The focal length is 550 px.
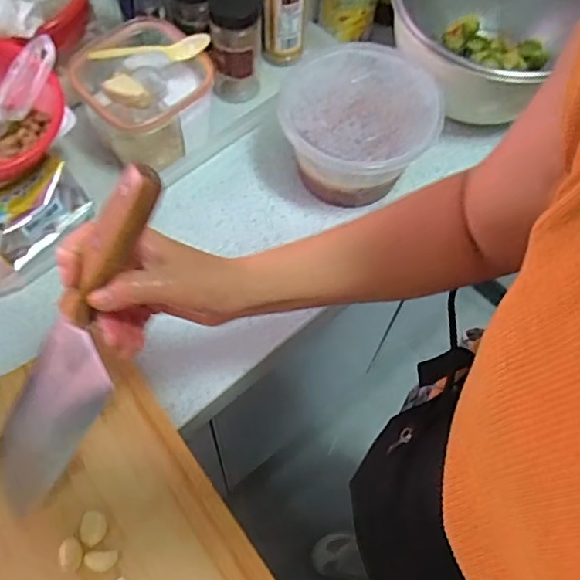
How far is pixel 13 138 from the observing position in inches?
23.79

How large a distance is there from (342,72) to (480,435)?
47.6cm

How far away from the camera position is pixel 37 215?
22.90 inches

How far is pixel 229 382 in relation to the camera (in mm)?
570

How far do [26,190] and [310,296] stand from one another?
0.360 metres

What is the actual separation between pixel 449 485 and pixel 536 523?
0.083m

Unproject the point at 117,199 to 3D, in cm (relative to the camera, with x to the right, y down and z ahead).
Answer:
(-10.7, -5.0, 34.6)

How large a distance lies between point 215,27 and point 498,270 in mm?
454

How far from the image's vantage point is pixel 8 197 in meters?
0.593

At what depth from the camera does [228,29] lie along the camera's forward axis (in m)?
0.693

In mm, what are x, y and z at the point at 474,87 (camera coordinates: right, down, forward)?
(203, -214, 707)

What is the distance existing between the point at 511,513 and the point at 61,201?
522 mm

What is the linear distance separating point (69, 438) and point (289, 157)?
0.420 metres

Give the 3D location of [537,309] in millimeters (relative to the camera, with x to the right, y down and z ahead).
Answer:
(118, 14, 282)

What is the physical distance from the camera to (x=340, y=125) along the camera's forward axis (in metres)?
0.633

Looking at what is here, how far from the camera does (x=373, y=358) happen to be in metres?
1.297

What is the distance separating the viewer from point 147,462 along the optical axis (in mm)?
502

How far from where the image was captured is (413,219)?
439 millimetres
